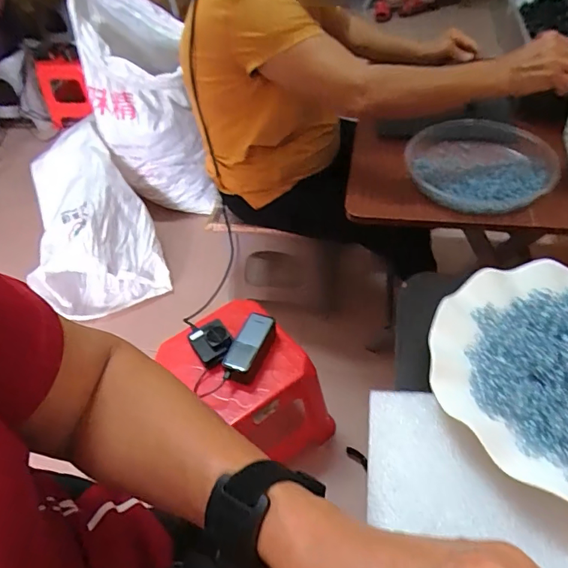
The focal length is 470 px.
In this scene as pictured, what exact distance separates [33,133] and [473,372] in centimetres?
245.0

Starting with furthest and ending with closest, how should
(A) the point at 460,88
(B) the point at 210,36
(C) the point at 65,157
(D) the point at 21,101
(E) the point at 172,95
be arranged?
1. (D) the point at 21,101
2. (C) the point at 65,157
3. (E) the point at 172,95
4. (B) the point at 210,36
5. (A) the point at 460,88

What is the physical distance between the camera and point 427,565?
185mm

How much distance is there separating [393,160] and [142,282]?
2.786 feet

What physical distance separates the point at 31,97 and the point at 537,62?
2.23m

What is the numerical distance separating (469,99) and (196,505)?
0.72 meters

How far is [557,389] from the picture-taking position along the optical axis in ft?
0.87

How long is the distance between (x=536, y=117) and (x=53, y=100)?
82.10 inches

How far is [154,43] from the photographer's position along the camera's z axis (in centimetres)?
146.8

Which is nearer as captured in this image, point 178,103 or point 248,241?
point 248,241

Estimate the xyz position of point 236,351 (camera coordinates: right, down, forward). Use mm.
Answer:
(-86, 123, 851)

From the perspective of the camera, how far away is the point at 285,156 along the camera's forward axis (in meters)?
0.96

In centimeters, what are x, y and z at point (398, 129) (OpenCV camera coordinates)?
(20.1, -27.1, 81.8)

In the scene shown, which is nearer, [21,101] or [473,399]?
[473,399]

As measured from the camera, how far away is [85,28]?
136.6 cm

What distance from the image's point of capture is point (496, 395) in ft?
0.90

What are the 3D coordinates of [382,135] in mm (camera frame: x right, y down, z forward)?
(177, -266, 839)

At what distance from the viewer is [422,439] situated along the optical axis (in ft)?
0.92

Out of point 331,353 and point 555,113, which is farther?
point 331,353

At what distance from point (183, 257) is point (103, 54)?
64.8 cm

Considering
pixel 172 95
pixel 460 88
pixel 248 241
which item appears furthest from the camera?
pixel 172 95

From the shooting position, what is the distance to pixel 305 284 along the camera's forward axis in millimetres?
1174

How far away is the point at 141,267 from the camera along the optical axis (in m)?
1.39
